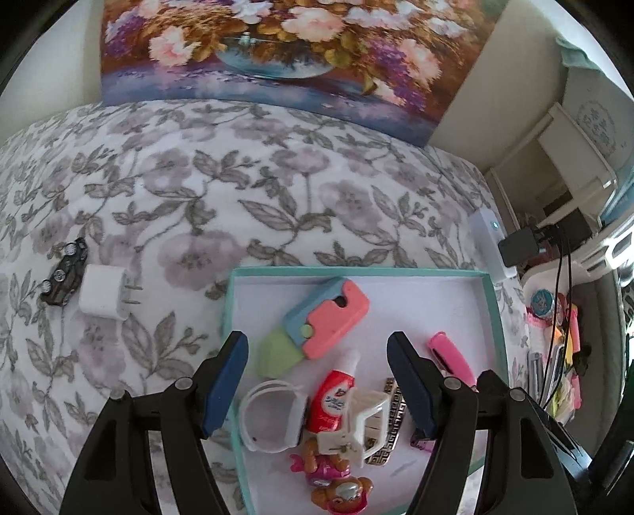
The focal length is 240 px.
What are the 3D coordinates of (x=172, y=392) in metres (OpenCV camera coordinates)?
(-0.047, 0.039, 0.062)

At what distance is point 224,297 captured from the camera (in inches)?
7.29

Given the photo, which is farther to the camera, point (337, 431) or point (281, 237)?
point (281, 237)

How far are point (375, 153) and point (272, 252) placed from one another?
216 millimetres

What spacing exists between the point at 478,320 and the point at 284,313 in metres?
0.236

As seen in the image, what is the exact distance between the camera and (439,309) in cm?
23.5

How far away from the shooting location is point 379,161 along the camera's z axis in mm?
302

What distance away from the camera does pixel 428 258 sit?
0.262 m

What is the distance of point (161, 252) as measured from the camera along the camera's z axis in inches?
7.13

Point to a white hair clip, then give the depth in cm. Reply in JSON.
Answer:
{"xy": [365, 424], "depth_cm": 14.8}

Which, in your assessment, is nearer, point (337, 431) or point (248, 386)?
point (337, 431)

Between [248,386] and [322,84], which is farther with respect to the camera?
[322,84]

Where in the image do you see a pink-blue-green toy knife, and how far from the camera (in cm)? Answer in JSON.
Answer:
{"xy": [325, 317], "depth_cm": 18.0}

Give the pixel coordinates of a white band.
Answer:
(270, 416)

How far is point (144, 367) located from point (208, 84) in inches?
14.42

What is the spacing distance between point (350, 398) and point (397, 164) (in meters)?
0.306

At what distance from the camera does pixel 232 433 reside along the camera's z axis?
125mm

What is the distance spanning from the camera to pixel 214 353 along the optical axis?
167 mm

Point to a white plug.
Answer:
[105,293]

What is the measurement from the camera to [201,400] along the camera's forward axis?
0.063 metres

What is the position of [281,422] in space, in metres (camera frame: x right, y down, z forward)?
(-0.026, 0.114, 0.159)

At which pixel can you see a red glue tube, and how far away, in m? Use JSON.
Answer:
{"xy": [333, 396], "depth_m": 0.157}

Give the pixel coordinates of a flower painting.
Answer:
(277,48)
